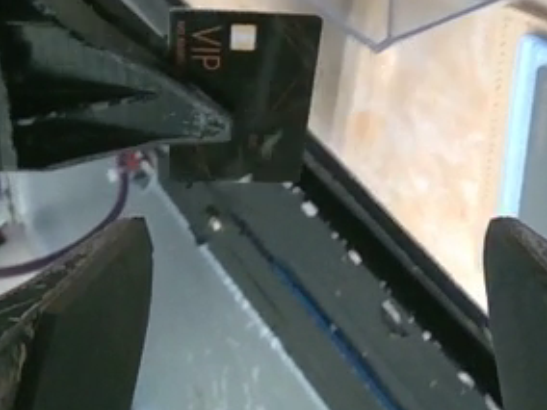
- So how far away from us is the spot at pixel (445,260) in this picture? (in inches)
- I'd estimate 12.6 in.
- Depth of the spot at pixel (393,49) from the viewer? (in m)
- Around 0.294 m.
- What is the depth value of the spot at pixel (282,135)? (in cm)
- 32.7 cm, roughly.
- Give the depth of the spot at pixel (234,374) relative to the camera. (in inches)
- 22.3 in, roughly.
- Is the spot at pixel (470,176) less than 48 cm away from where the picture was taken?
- Yes
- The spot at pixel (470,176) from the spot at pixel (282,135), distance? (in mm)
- It comes to 79 mm.
